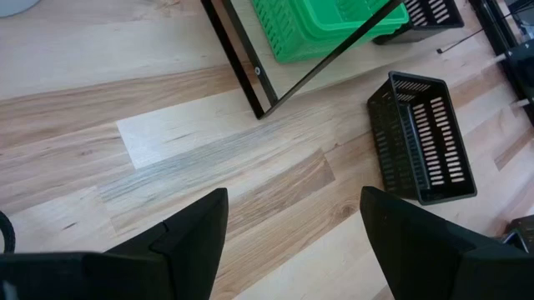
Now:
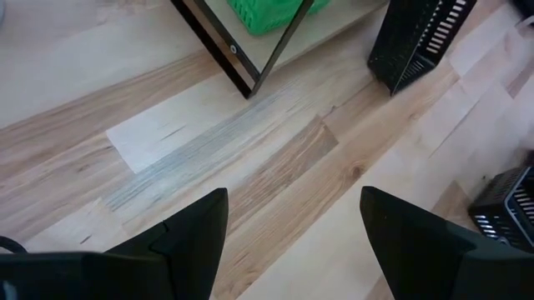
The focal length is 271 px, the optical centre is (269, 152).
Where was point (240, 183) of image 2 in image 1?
[235, 200]
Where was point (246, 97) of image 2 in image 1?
[258, 117]
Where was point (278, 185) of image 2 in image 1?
[271, 209]
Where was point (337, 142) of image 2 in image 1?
[334, 179]
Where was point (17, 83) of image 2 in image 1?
[42, 57]
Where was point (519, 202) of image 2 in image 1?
hidden
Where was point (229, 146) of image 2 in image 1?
[231, 161]
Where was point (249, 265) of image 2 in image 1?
[227, 283]
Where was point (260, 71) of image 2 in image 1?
[279, 97]
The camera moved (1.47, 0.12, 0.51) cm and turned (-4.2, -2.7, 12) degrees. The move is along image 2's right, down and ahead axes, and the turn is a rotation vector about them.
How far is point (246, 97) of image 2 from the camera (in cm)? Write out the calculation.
Same point in image 1: (258, 117)
Lens distortion: small
With the camera's turn undone = (258, 117) rotated by (4.2, 2.7, -12) degrees = (261, 99)
Disparity in x = 261 - 246 = 15 px
Pixels from centre = 261 - 269 = -8 px
Depth = (focal length · move right - pixels from centre · move ahead) / disparity = (271 · 1.47 - (-8) · 0.51) / 15 = (398.37 - (-4.08)) / 15 = 402.45 / 15 = 26.8 cm
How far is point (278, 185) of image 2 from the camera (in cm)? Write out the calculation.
Same point in image 1: (271, 209)
Lens distortion: small
With the camera's turn undone = (271, 209) rotated by (4.2, 2.7, -12) degrees = (293, 186)
Disparity in x = 293 - 278 = 15 px
Pixels from centre = 293 - 269 = 24 px
Depth = (focal length · move right - pixels from centre · move ahead) / disparity = (271 · 1.47 - 24 · 0.51) / 15 = (398.37 - 12.24) / 15 = 386.13 / 15 = 25.7 cm
